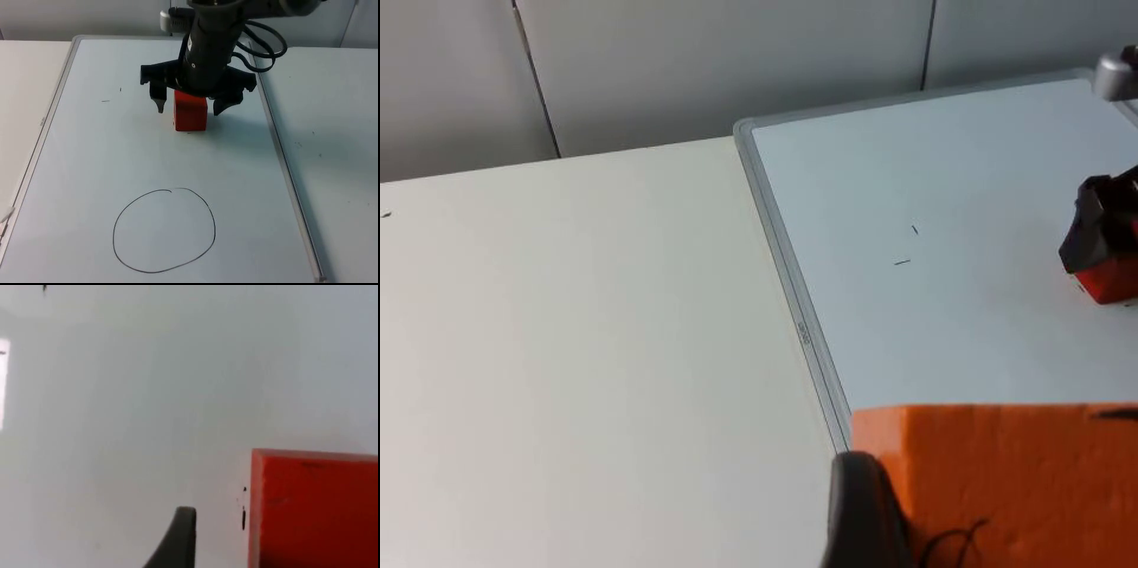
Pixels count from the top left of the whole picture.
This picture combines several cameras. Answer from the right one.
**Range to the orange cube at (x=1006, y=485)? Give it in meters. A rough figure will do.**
0.10 meters

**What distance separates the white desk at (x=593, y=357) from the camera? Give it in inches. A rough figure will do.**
21 inches

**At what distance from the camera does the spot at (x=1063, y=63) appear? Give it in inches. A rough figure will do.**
32 inches

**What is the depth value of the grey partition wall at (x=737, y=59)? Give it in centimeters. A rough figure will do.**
73 centimeters

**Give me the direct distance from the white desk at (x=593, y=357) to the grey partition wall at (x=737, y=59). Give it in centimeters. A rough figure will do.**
36 centimeters

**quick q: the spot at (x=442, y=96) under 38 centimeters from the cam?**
no

